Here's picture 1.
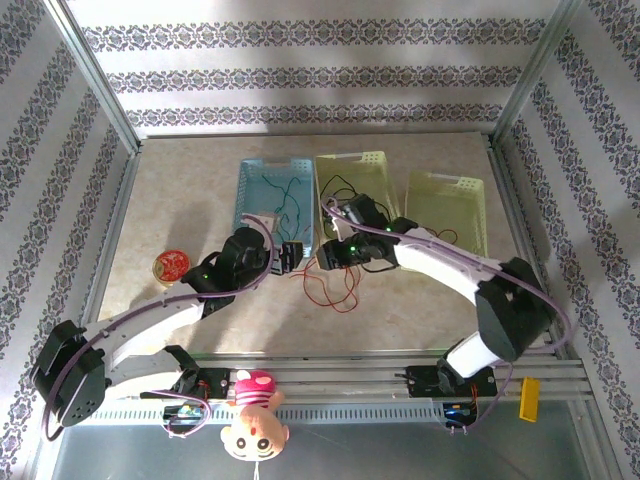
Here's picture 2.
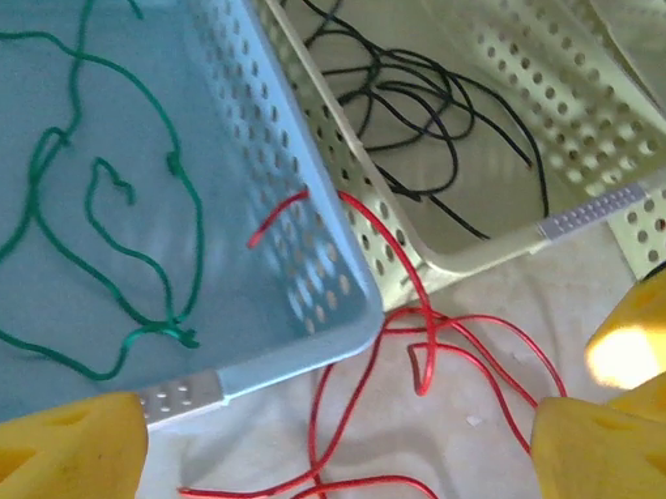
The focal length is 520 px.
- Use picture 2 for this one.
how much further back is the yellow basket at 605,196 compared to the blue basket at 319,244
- About 3 cm
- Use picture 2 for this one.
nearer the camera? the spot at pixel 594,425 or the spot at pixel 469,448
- The spot at pixel 594,425
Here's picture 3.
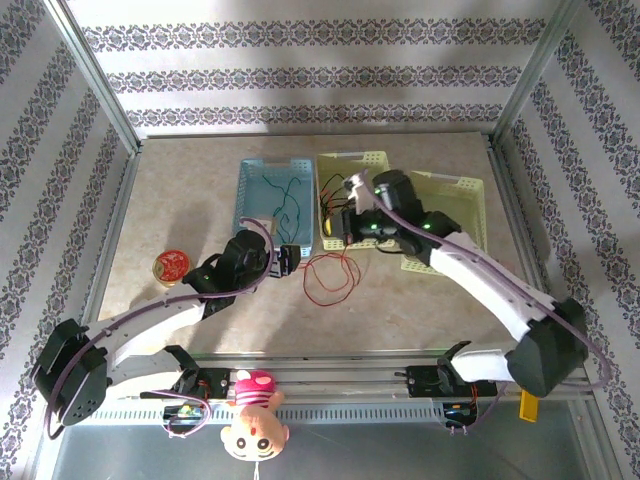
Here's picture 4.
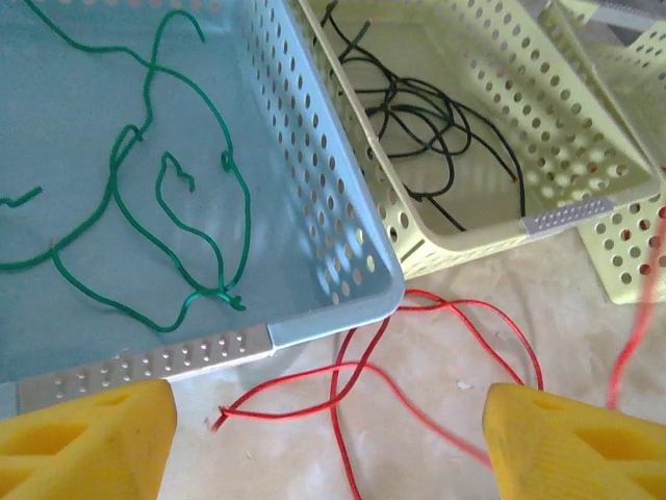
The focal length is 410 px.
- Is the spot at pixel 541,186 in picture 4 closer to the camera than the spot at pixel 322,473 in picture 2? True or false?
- False
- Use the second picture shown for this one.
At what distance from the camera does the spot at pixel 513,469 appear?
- About 26 cm
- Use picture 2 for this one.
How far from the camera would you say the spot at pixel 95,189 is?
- About 27 cm
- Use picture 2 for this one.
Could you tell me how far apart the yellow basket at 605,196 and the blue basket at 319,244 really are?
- About 15 cm
